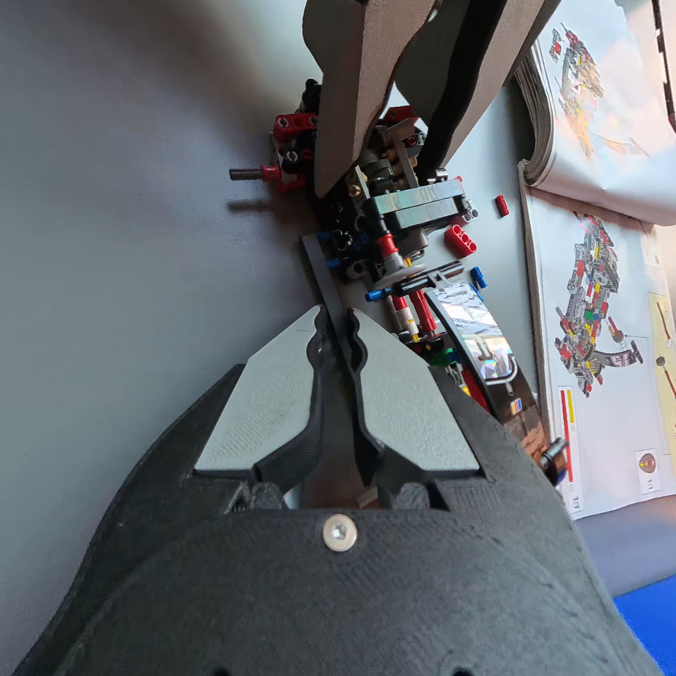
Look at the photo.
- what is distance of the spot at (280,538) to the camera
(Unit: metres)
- 0.049 metres
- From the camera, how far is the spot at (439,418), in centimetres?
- 7.7 centimetres
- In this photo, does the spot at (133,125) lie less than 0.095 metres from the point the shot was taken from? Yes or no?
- No
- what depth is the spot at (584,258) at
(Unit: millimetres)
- 236 millimetres
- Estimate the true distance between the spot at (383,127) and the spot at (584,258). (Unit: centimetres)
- 20.6 centimetres
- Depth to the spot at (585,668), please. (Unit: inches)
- 1.5 inches
